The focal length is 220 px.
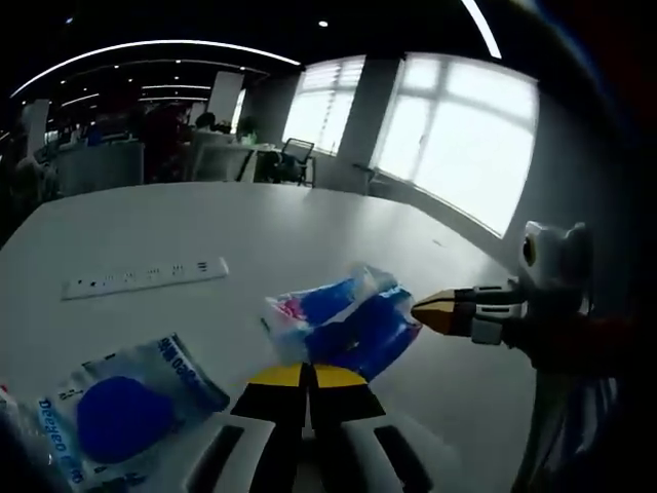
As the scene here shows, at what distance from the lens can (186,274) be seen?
302mm

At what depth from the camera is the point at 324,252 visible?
0.452 m

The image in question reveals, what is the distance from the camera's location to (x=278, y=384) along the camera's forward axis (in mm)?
85

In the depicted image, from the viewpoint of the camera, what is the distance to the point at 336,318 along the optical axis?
146 millimetres

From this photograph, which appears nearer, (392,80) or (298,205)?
(298,205)

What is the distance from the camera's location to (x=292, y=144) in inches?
104.71

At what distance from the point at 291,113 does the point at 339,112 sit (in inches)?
58.07

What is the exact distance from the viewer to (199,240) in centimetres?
38.7

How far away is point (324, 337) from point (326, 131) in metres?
3.520

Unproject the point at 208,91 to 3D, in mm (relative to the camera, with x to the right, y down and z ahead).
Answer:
(-2454, -3674, 3222)

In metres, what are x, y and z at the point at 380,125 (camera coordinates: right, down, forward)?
(0.705, -1.600, 2.178)

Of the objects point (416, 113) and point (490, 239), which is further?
point (416, 113)

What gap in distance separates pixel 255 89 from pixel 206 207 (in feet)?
17.194

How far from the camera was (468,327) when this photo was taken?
0.157 metres

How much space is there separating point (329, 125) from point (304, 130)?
2.203ft

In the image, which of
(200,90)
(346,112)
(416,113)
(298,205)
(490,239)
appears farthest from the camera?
(200,90)

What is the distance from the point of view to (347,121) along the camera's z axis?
101.47 inches

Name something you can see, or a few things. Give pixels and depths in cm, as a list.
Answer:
- blue tissue pack (344, 321): 14.5 cm
